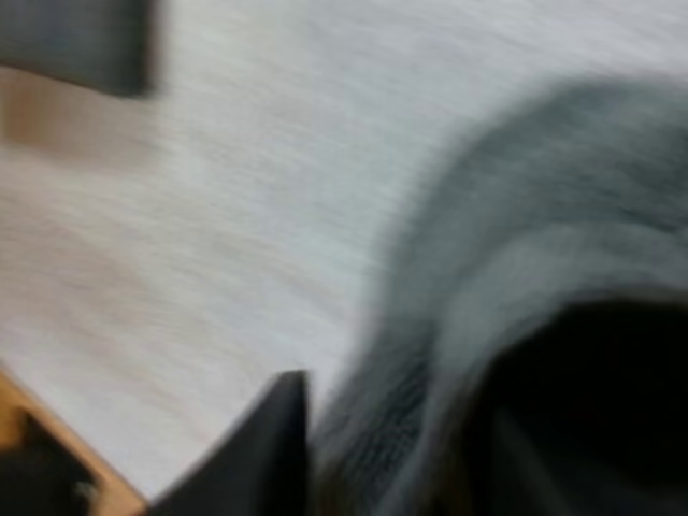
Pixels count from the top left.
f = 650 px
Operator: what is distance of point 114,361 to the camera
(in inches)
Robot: 13.2 inches from the camera.
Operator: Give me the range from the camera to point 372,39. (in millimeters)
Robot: Roughly 239 millimeters.
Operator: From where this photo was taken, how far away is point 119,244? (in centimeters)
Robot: Point 119,244 sits about 32.5 centimeters away.
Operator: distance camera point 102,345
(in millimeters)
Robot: The depth is 340 millimeters.
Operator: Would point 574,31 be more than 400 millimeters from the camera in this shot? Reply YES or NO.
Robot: NO
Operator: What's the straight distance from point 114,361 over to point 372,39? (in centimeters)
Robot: About 20.8 centimeters.
